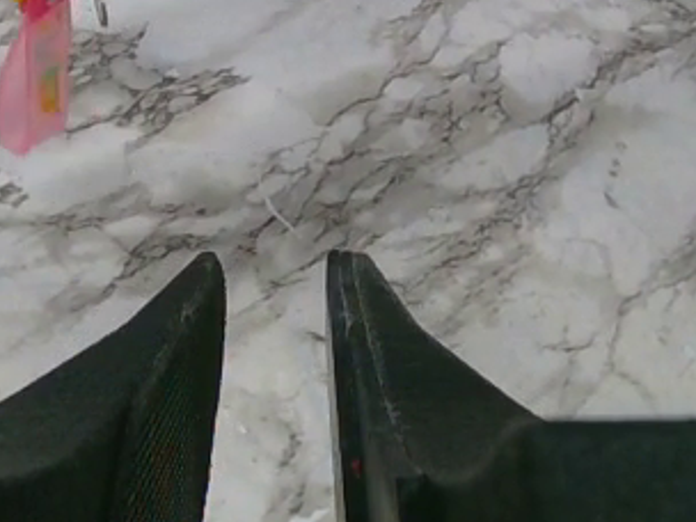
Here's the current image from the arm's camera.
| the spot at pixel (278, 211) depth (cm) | 42.1 |
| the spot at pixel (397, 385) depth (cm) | 9.1 |
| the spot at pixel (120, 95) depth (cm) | 42.0 |
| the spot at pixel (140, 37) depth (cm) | 43.5 |
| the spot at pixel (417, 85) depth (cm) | 46.9 |
